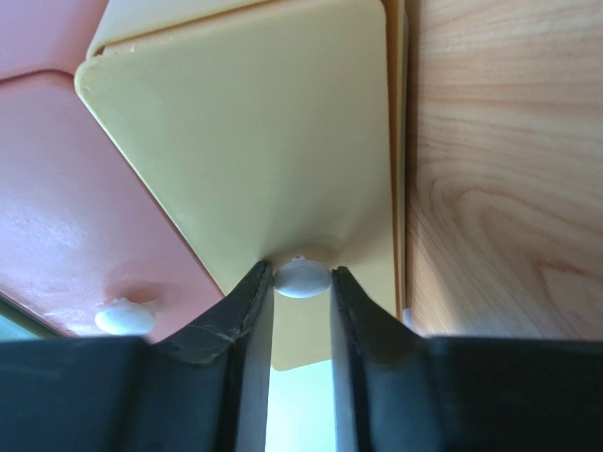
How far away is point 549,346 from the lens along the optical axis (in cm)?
3.4

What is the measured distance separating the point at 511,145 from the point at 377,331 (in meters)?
0.043

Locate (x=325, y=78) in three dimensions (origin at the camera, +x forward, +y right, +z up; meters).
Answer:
(0.090, 0.005, 0.033)

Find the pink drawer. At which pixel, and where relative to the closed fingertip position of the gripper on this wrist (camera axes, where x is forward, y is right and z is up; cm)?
(10, 188), offset (-4.7, -7.4, 2.6)

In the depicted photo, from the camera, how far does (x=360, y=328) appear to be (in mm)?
85

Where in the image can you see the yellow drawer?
[265,150]

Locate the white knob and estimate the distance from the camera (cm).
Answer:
(303, 279), 13.8 cm

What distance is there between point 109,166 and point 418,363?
91mm

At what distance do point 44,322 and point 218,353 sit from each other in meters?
0.125

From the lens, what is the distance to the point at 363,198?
0.123 m

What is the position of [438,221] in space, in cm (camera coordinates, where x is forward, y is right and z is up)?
(11.4, 3.9, 0.1)

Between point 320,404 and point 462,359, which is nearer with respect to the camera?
point 462,359

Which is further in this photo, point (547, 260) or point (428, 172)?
point (428, 172)

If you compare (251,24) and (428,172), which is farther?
(428,172)

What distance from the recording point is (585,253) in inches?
2.04

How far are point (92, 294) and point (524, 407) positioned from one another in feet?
0.479

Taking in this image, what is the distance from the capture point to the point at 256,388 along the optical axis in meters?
0.099

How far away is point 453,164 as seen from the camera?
0.092 m

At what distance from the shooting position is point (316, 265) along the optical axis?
138 millimetres

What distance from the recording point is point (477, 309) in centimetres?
10.0
